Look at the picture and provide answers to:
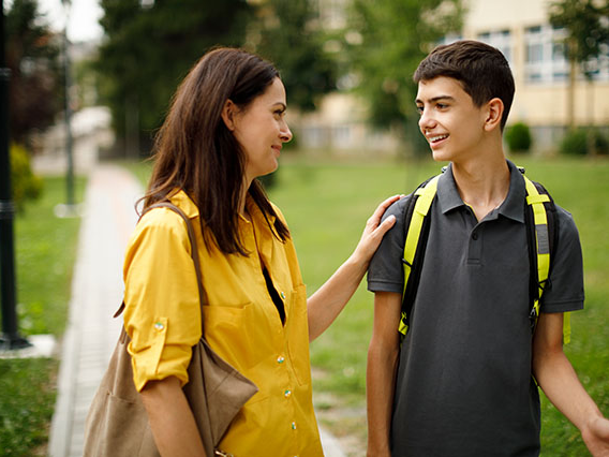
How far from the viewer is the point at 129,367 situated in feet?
6.82

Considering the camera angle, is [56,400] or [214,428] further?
[56,400]

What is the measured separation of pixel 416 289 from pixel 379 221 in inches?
12.7

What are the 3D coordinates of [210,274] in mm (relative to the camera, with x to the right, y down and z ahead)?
(-286, 139, 2053)

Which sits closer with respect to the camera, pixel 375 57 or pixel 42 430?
pixel 42 430

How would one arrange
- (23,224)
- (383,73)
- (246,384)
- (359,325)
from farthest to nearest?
1. (383,73)
2. (23,224)
3. (359,325)
4. (246,384)

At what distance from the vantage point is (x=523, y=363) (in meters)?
2.22

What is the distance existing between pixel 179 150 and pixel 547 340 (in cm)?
138

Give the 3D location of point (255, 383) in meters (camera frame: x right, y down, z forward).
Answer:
(-0.15, 0.49, 2.14)

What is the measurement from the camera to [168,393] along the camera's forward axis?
1.93 metres

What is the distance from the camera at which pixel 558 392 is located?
222 cm

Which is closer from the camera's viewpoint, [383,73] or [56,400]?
[56,400]

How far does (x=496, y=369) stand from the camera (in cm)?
220

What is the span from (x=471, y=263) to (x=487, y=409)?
0.48 m

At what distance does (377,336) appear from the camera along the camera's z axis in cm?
242

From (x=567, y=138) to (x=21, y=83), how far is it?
24.1 m

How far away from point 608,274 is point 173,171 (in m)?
8.76

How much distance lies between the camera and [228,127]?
2162 mm

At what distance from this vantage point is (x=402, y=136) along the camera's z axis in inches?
1380

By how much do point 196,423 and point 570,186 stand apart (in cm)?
1626

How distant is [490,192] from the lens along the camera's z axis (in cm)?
236

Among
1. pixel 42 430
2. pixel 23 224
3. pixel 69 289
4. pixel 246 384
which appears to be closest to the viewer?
pixel 246 384

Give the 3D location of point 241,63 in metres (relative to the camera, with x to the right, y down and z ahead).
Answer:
(-0.20, -0.53, 2.15)
